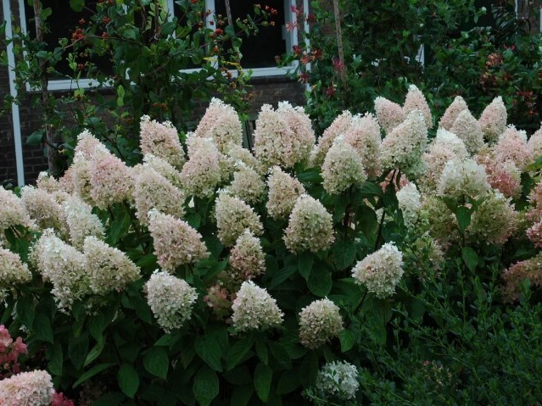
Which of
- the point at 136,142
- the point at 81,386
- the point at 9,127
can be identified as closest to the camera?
the point at 81,386

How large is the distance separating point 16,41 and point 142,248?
2.98 meters

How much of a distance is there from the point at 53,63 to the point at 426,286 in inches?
137

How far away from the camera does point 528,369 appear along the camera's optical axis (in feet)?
7.48

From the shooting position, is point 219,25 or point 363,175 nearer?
point 363,175

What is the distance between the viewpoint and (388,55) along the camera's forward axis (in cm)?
649

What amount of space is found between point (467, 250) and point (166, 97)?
8.35 ft

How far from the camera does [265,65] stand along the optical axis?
39.4 ft

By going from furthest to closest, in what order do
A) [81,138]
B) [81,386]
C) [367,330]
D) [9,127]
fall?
1. [9,127]
2. [81,138]
3. [81,386]
4. [367,330]

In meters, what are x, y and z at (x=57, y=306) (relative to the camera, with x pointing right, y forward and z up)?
(-0.65, 2.77, -0.32)

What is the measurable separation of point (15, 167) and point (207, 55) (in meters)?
5.81

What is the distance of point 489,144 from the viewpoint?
4249 mm

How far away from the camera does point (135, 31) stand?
5.04 m

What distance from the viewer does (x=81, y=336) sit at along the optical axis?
108 inches

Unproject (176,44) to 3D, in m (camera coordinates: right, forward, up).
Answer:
(-0.54, 5.16, 0.90)

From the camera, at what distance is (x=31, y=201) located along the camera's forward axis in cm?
316

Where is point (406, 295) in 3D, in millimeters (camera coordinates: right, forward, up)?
(439, 2944, -299)

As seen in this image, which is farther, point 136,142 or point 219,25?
point 219,25

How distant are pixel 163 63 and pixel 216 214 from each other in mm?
2485

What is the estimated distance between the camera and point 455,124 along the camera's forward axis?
388 centimetres

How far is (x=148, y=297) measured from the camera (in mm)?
2531

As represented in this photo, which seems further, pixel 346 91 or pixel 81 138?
pixel 346 91

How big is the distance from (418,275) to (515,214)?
0.52 m
